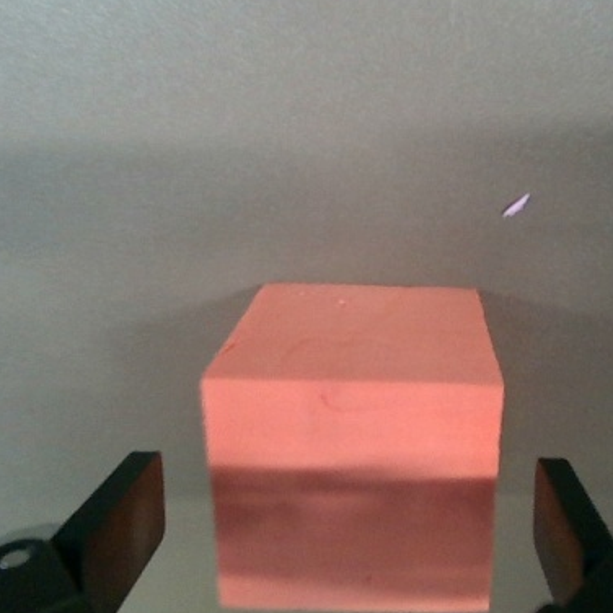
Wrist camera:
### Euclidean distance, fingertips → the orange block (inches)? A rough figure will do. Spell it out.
two inches

